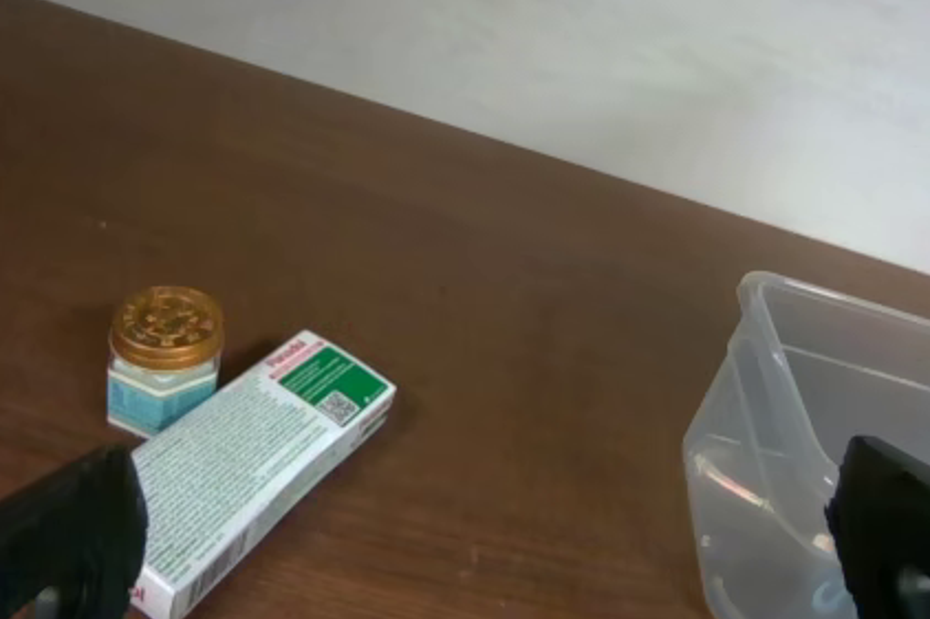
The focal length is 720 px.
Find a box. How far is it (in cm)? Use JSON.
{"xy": [232, 465], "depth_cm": 24.8}
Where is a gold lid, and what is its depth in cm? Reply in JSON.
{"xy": [168, 322], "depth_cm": 26.7}
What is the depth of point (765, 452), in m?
0.27
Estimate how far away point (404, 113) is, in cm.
62.9
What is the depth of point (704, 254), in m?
0.56
